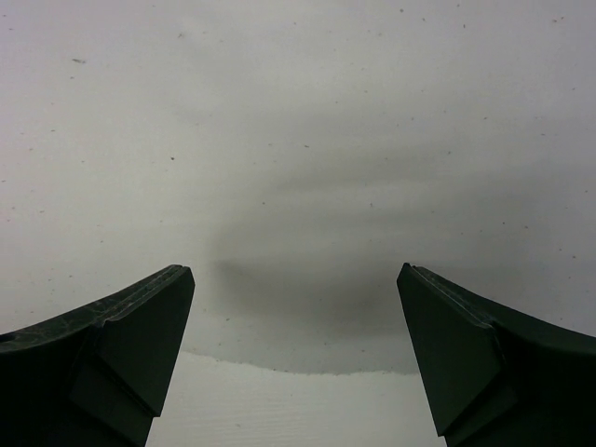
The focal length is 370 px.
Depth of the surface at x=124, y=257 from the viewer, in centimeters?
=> Roughly 17.8 centimeters
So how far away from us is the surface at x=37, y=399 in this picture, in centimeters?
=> Roughly 6.1 centimeters
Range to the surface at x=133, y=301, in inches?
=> Roughly 4.0 inches
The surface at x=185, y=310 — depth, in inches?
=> Roughly 5.7 inches
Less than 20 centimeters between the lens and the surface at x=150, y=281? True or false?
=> True
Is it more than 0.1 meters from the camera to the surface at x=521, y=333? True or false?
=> False
